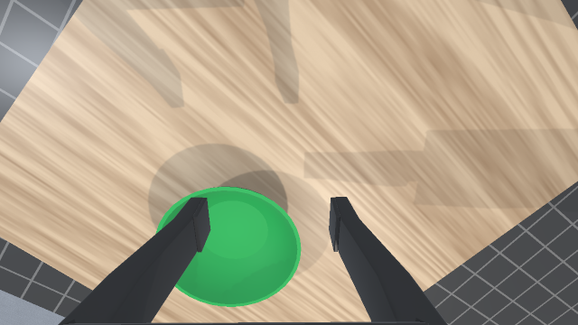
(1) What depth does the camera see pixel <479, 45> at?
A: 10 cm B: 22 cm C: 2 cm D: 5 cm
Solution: B: 22 cm
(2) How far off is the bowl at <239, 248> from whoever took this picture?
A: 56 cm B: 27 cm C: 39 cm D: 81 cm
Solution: B: 27 cm
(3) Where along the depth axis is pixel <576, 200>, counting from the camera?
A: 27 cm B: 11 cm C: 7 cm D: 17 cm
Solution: A: 27 cm
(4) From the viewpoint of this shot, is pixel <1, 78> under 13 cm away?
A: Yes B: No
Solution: B: No
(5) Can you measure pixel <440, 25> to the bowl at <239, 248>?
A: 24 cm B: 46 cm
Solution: A: 24 cm
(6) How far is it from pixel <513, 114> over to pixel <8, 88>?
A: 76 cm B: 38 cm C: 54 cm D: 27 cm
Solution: B: 38 cm
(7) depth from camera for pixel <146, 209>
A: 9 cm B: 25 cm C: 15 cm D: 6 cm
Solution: B: 25 cm
